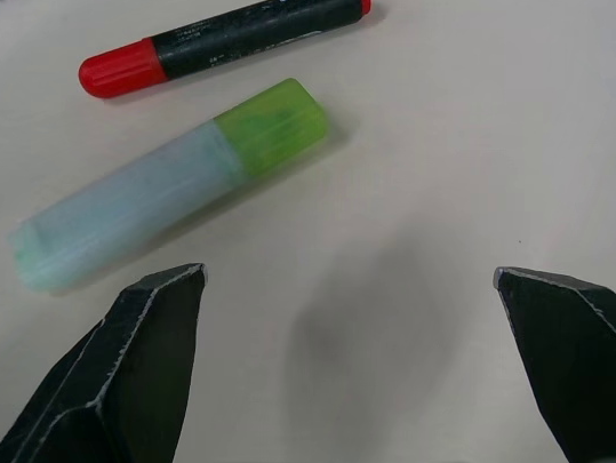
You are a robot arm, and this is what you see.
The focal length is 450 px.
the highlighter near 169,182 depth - 15.6 centimetres.
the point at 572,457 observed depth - 7.2 centimetres.
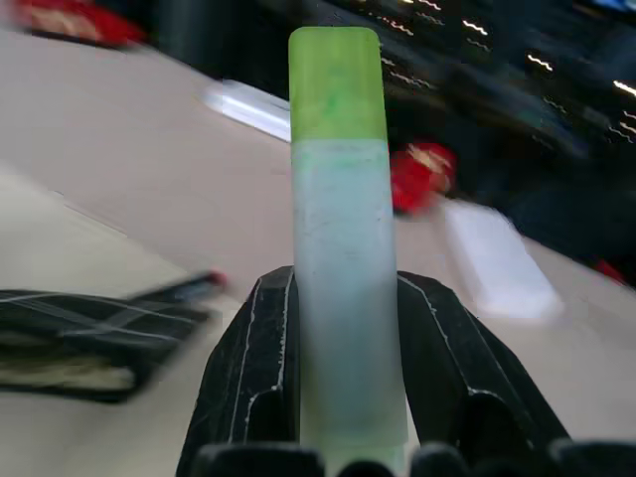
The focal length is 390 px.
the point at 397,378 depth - 8.6 centimetres.
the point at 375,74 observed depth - 9.7 centimetres.
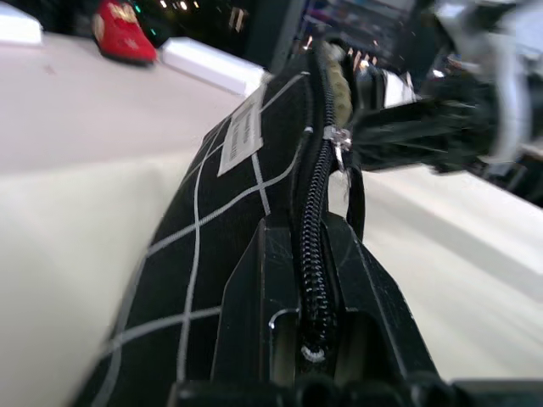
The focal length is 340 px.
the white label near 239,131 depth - 16.8 centimetres.
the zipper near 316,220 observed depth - 7.7 centimetres.
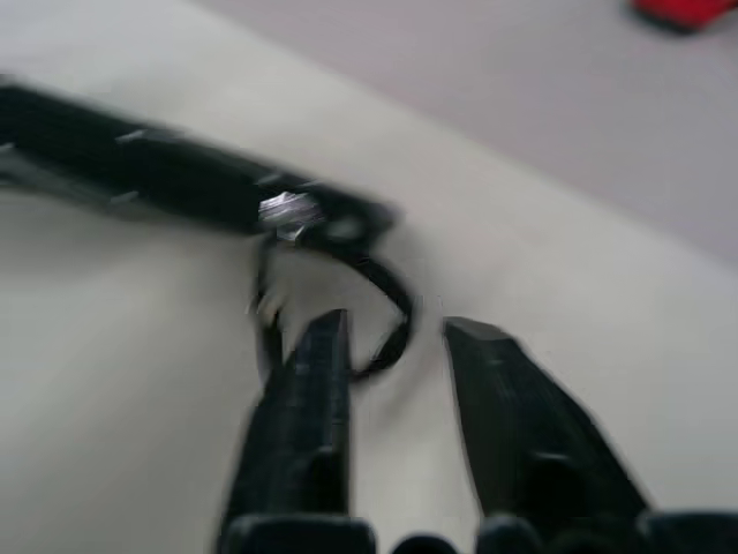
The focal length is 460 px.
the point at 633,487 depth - 6.4 centimetres.
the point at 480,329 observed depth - 9.1 centimetres.
